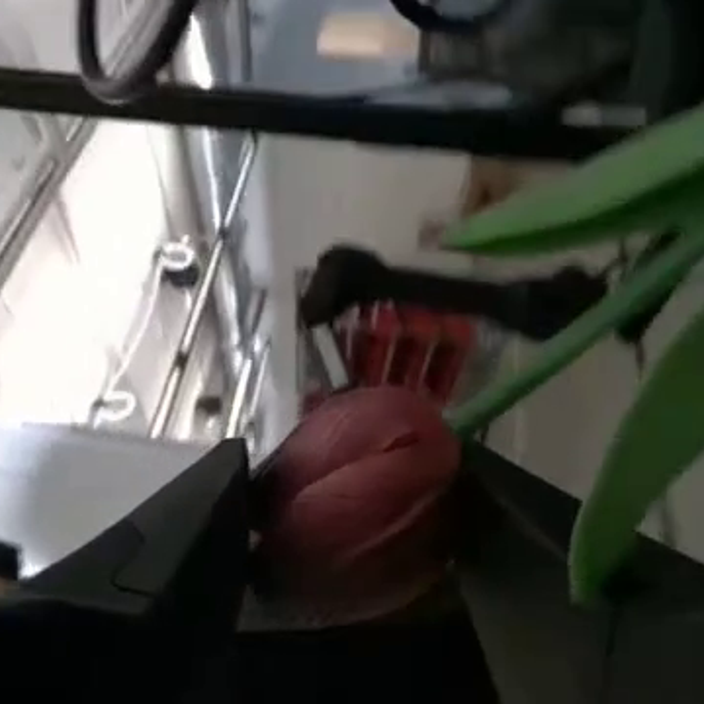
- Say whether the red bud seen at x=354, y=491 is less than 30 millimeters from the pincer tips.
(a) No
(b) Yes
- b
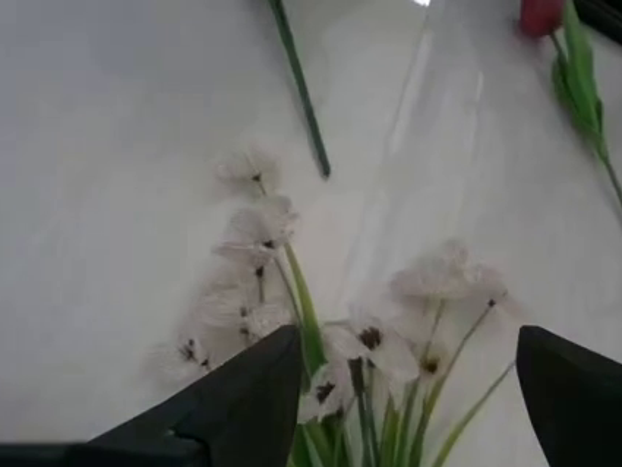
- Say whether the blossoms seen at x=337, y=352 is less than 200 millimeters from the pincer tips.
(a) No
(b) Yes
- b
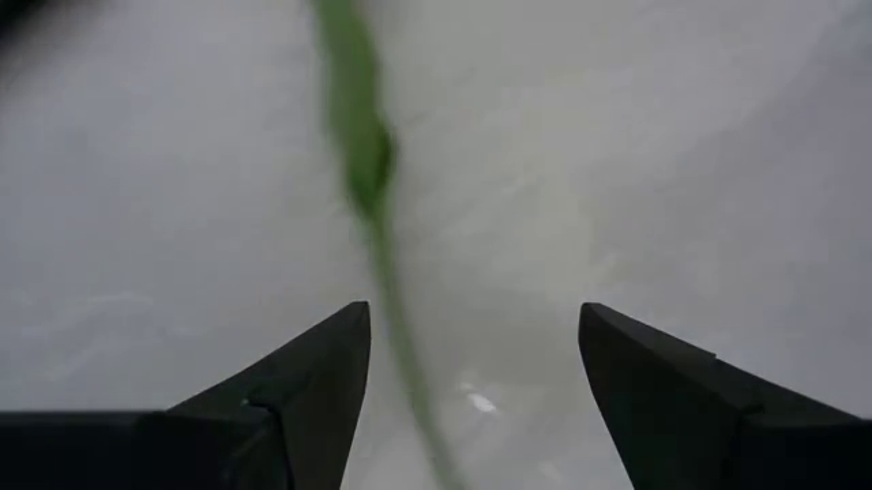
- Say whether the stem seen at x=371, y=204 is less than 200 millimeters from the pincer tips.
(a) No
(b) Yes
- b
